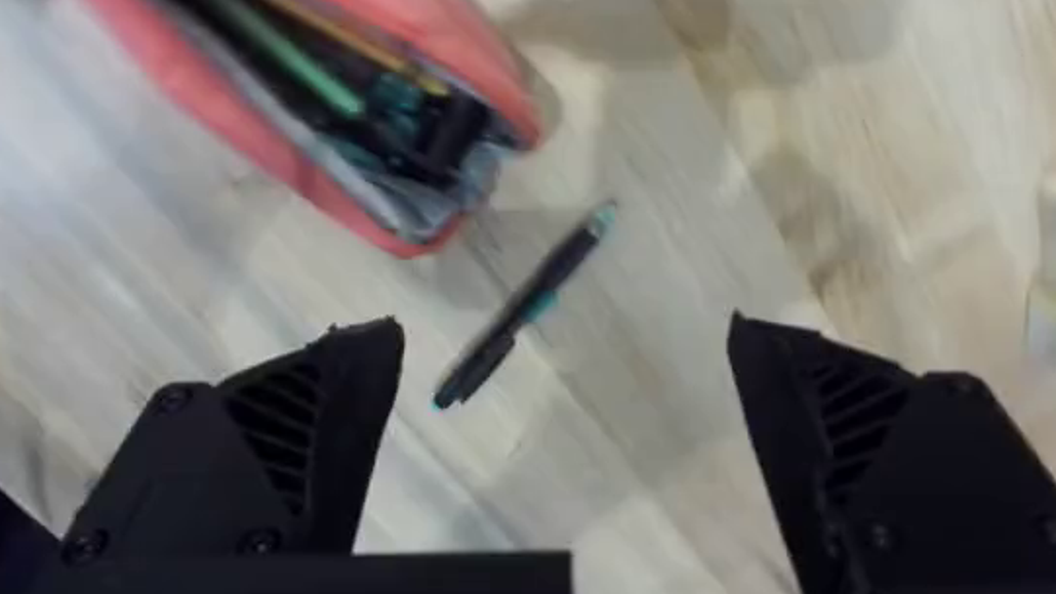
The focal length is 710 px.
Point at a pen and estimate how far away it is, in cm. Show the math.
Position in the image: (533, 297)
Edge pixels: (438, 407), (616, 204)
Apparent size = sqrt((616 - 438)^2 + (407 - 204)^2) = 270 px
Physical size ≈ 14.3 cm
Distance from the camera = focal length * physical size / apparent size = 710 * 14.3 / 270 = 37.6 cm
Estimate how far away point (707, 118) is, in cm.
33.4
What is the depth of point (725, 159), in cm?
34.2
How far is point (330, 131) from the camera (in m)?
0.300
